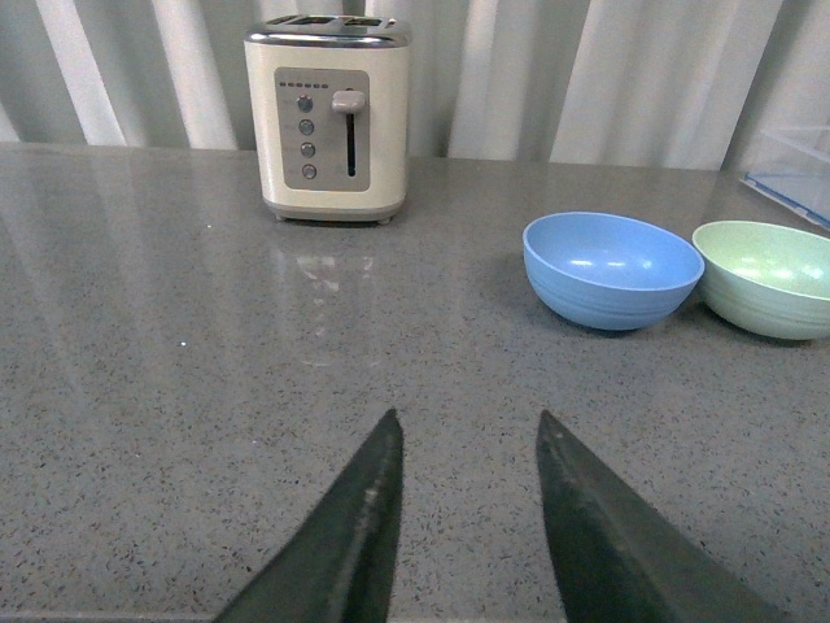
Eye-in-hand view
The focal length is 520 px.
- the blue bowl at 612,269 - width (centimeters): 11.9
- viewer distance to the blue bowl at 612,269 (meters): 0.448
